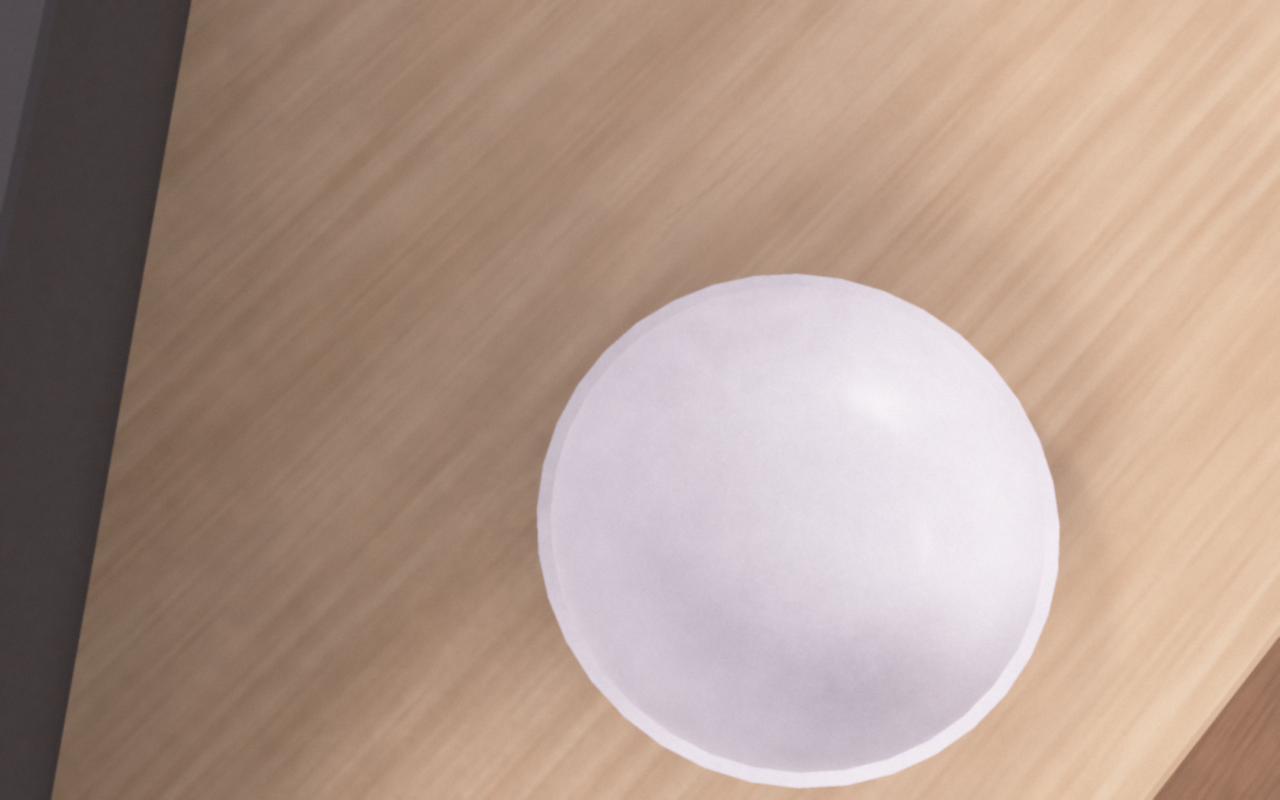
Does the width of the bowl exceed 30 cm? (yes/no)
no
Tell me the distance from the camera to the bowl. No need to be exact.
roughly 35 cm
